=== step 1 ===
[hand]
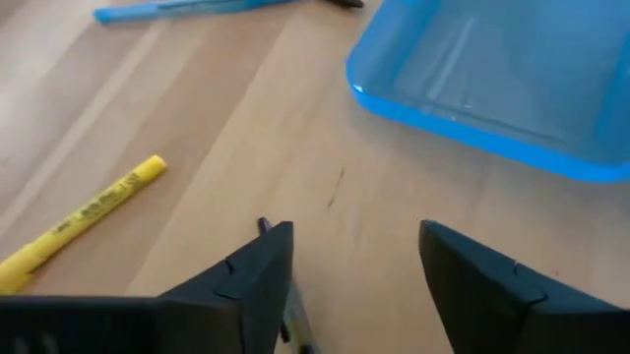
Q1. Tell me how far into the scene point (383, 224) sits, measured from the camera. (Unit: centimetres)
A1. 15 cm

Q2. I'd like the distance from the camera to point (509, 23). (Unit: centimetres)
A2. 19 cm

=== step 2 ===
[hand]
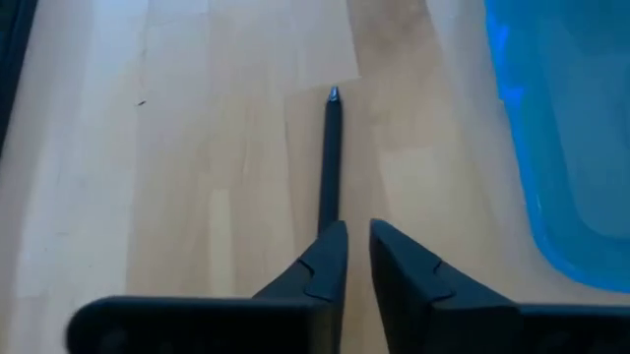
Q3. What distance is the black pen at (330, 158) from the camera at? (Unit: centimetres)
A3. 17 cm

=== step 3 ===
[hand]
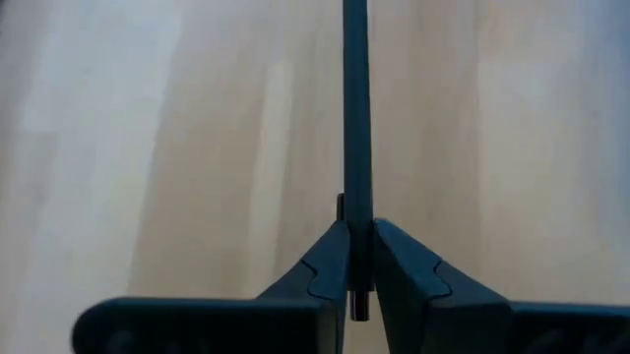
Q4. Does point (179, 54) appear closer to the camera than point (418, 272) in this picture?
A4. no

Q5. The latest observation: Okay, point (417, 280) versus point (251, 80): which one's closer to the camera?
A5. point (417, 280)

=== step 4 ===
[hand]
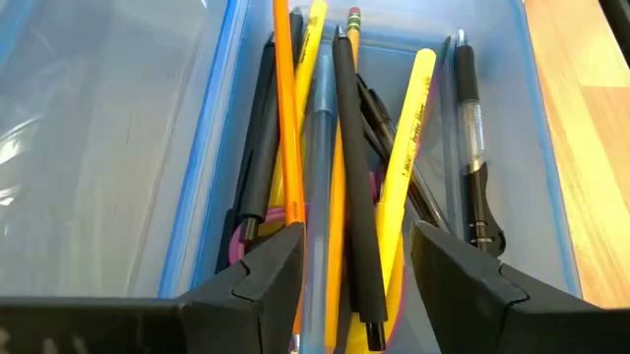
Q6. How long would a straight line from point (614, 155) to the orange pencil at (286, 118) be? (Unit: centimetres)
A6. 20 cm

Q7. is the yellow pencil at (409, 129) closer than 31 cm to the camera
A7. yes

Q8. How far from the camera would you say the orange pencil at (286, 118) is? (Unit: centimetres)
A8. 14 cm

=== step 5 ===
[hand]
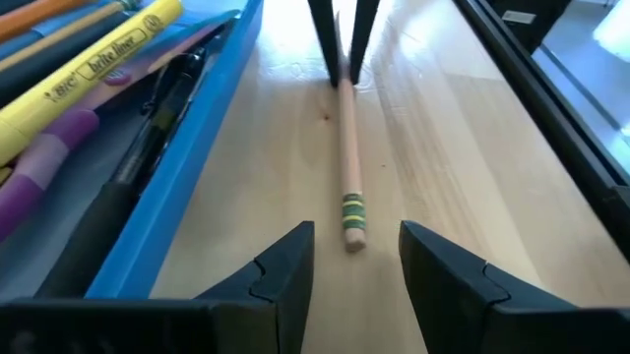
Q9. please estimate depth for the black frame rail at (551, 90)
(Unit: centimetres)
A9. 20 cm

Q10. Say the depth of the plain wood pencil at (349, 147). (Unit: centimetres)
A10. 14 cm

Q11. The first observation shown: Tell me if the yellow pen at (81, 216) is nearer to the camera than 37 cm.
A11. yes

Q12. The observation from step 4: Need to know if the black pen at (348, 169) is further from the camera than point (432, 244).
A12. yes

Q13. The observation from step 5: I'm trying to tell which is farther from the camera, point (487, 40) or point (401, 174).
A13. point (487, 40)

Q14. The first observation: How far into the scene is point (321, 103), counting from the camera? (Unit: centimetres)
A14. 18 cm

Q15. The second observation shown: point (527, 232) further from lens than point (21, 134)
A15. no

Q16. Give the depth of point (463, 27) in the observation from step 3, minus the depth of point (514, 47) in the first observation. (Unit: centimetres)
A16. -4 cm

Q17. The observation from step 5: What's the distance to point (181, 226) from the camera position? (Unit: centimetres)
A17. 12 cm

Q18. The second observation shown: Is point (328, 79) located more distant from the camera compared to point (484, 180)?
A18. yes

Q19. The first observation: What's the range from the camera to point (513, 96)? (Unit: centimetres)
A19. 17 cm

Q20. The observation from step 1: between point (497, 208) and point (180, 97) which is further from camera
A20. point (180, 97)

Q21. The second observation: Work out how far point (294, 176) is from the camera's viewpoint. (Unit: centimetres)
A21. 17 cm

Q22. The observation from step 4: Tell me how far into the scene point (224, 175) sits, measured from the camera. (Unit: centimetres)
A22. 15 cm

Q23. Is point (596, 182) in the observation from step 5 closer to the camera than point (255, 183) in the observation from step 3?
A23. no

